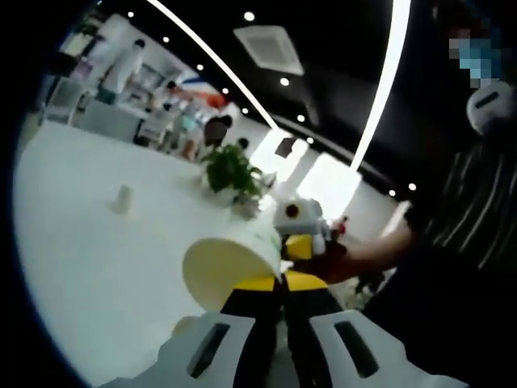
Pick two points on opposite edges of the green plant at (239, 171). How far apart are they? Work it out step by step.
Physical size: about 29.7 cm
Edge pixels: (207, 171), (261, 171)
Apparent size = 261 - 207 = 54 px
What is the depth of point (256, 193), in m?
0.938
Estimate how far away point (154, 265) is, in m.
0.291
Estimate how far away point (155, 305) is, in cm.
20.8
